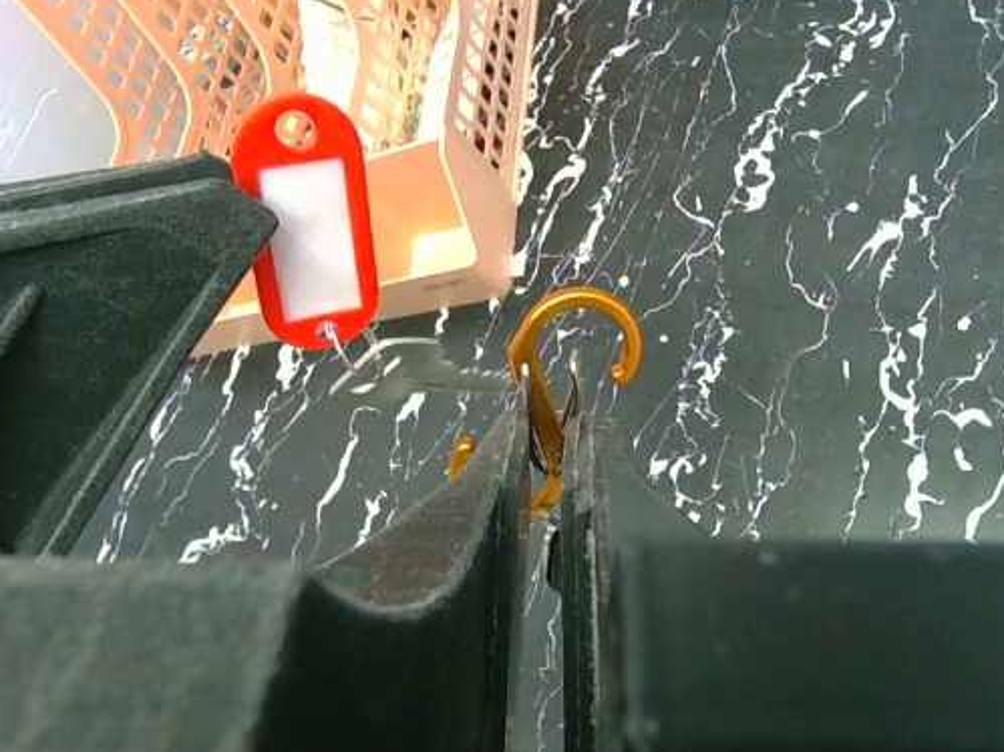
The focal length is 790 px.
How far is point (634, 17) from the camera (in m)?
0.566
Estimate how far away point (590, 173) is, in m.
0.522
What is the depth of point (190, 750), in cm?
2.9
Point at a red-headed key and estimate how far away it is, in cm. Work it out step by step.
Position in the image: (298, 149)
Edge pixels: (284, 98), (335, 340)
Apparent span = √((335 - 284)² + (340 - 98)²) = 247 px
True span ≈ 4.5 cm
Depth = focal length · true span / apparent span = 790 · 4.5 / 247 = 14.4 cm
